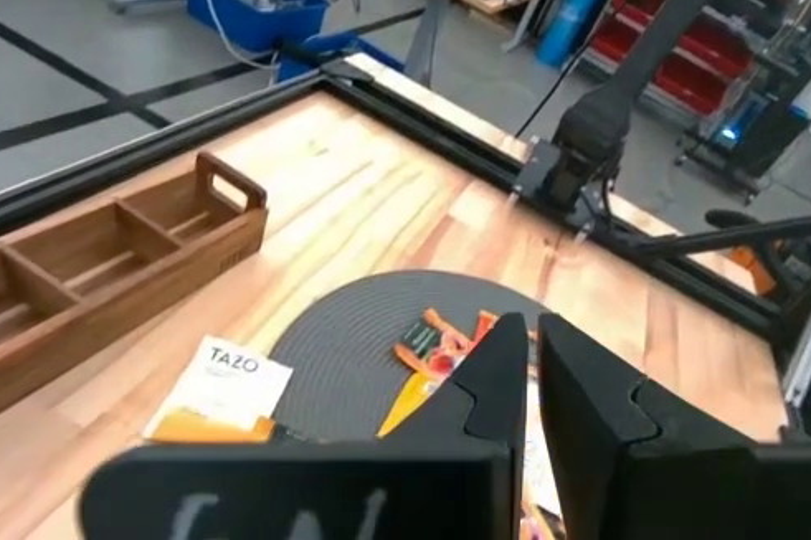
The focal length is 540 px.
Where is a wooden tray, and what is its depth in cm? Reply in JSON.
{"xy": [60, 291], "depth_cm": 32.6}
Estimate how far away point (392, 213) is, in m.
0.600
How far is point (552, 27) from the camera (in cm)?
394.0
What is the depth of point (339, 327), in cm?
45.0
